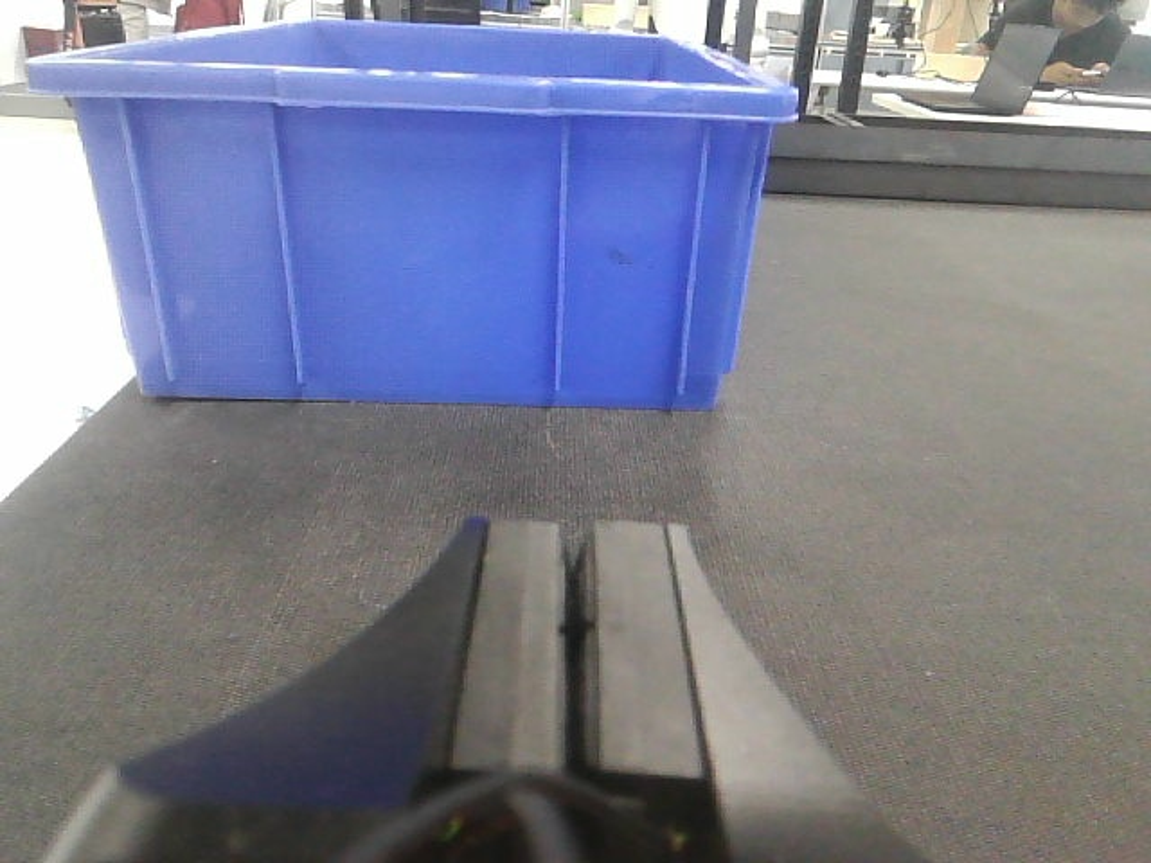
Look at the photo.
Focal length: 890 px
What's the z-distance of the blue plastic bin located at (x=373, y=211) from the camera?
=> About 429 millimeters
